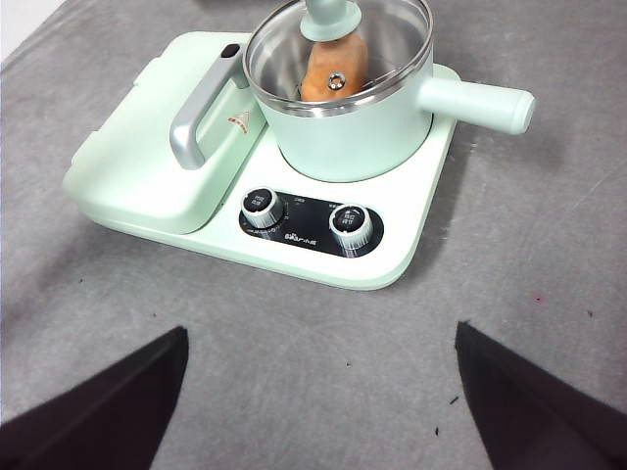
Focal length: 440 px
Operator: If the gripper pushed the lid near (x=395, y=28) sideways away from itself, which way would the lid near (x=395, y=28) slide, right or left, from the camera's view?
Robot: Right
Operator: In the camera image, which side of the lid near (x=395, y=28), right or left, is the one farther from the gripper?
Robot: Right
